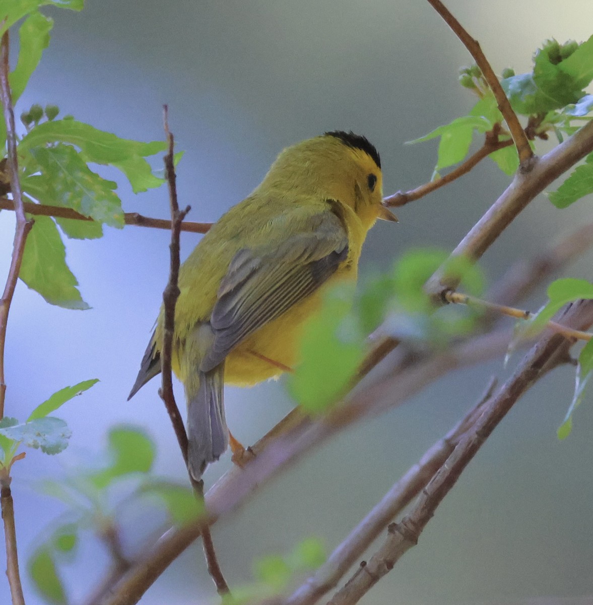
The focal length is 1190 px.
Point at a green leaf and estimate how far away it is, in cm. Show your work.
Location: (100, 148)
Opposite edges: (33, 128), (162, 181)
Apparent size = √((162 − 33)² + (181 − 128)²) = 139 px
Actual size ≈ 3.6 cm
Depth = focal length × actual size ÷ apparent size = 1190 × 3.6 ÷ 139 = 30.8 cm
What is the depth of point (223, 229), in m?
0.433
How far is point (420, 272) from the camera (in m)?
0.199
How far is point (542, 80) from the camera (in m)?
0.280
